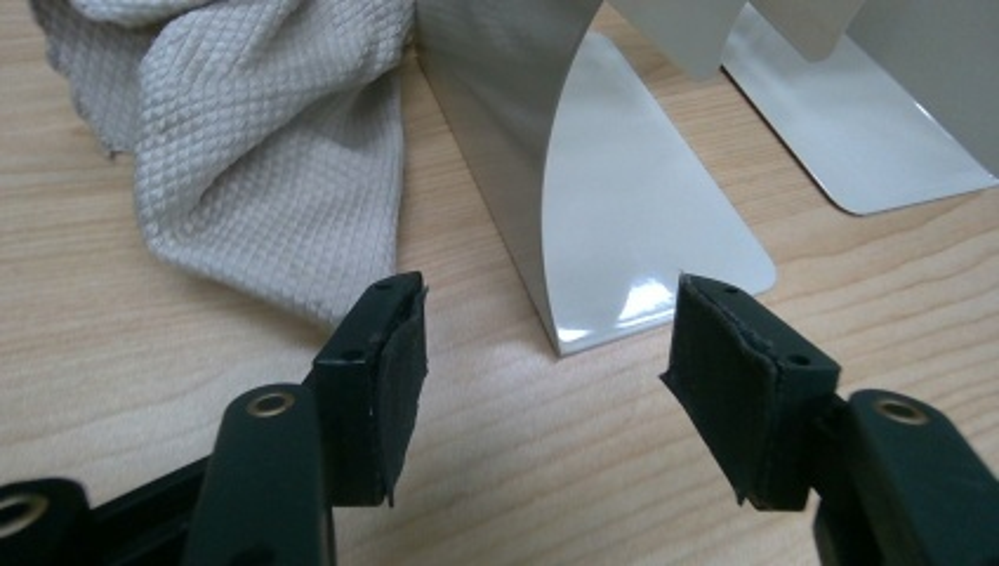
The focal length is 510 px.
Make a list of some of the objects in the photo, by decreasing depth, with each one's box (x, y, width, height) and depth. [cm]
- gray metal bookend: [723, 0, 276, 215]; 23.2 cm
- gray cloth: [31, 0, 381, 323]; 14.2 cm

